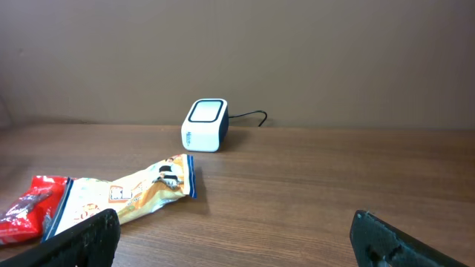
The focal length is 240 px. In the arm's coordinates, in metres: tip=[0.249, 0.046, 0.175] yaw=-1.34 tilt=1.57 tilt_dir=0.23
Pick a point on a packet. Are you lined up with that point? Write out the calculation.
Packet: pixel (137, 193)
Going straight down, the gripper lands: below the picture
Gap right in the picture ≈ -0.159 m
Gap up in the picture ≈ 0.214 m
Picture right, in the arm's axes = (cos(yaw), sin(yaw)) = (cos(-1.34), sin(-1.34)) = (0.229, -0.973)
Picture up, in the arm's axes = (-sin(yaw), cos(yaw)) = (0.973, 0.229)
Move = gap right × picture right + gap up × picture up = -0.159 × (0.229, -0.973) + 0.214 × (0.973, 0.229) = (0.172, 0.204) m
New position = tip + move = (0.249, 0.046) + (0.172, 0.204) = (0.421, 0.250) m
Distance to move = √(0.172² + 0.204²) = 0.267 m
Lined up (within 0.02 m)? 0.267 ≥ 0.02, so no
